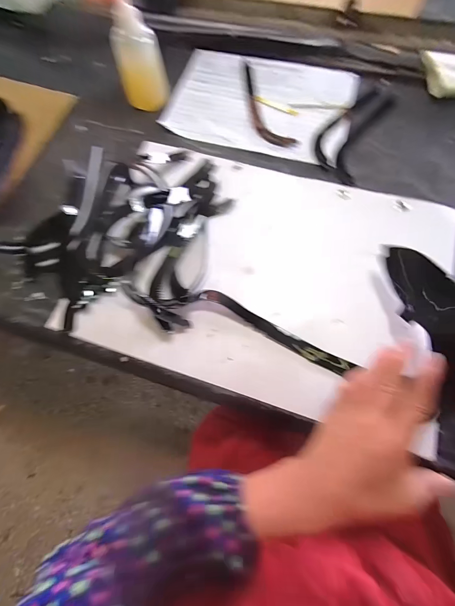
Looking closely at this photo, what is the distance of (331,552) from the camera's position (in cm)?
29.1

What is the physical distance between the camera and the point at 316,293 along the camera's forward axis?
1.188 feet

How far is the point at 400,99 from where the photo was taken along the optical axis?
1.570 ft

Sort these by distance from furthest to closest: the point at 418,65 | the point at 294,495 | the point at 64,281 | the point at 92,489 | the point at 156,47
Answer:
1. the point at 92,489
2. the point at 418,65
3. the point at 156,47
4. the point at 64,281
5. the point at 294,495

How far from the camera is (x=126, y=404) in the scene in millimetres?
1069

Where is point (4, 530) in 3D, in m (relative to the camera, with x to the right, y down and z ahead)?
(-0.774, 0.789, 0.994)

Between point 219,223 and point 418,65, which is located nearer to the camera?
point 219,223

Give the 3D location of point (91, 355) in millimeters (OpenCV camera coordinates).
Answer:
(-170, 66, 360)

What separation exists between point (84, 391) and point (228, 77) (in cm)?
108.5

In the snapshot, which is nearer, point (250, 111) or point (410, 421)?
point (410, 421)

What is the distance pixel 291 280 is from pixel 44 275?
13.06 inches

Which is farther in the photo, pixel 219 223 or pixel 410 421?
pixel 219 223

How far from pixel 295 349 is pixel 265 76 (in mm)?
480

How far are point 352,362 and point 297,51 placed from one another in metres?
0.571

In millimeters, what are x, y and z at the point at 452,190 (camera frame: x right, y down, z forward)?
(313, -157, 399)

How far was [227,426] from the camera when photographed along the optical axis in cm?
43.7

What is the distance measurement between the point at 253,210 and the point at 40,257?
296 mm

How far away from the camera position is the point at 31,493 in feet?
3.345

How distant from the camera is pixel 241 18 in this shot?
20.01 inches

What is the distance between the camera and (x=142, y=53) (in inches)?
17.05

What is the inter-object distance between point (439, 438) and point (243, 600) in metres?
0.241

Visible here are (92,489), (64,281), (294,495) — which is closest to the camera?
(294,495)

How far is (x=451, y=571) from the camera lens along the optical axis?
1.080ft
